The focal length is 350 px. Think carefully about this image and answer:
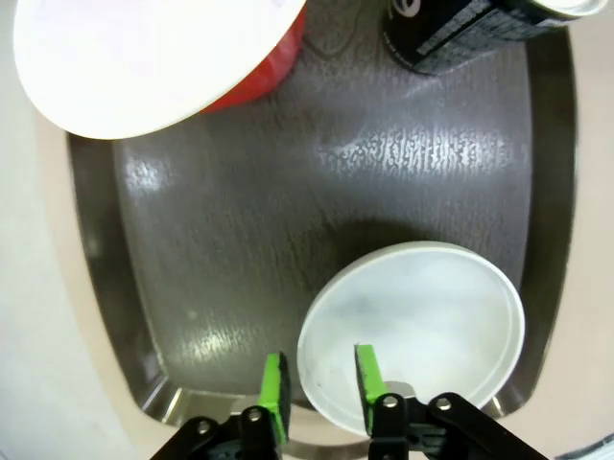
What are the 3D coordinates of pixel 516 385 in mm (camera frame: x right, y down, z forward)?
(165, 113, 212)

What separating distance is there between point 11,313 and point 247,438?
11.22 inches

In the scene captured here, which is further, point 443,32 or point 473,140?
point 473,140

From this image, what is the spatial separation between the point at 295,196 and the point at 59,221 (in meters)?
0.168

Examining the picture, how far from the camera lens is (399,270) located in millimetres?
157

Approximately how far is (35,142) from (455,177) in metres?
0.283

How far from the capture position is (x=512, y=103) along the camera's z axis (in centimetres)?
17.4

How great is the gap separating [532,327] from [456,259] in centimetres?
11.7

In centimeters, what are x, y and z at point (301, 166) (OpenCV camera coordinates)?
(0.1, -3.9, 18.7)

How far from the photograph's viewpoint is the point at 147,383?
0.734 ft

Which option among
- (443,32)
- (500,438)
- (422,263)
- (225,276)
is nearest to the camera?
(500,438)

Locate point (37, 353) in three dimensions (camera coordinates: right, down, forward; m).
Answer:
(-0.240, 0.106, 0.242)

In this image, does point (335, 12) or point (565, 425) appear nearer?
point (335, 12)

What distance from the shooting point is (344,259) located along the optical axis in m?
0.204

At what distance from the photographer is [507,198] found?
190 millimetres

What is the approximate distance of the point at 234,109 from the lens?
18.0 cm

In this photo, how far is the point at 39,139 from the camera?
19.1cm

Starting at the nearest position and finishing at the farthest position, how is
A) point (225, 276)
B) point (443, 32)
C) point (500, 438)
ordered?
point (500, 438)
point (443, 32)
point (225, 276)

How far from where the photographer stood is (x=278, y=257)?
8.02 inches

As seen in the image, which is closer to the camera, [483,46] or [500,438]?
[500,438]

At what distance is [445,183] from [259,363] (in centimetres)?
16.6

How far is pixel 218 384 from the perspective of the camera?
0.232m

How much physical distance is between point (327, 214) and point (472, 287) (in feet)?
0.291
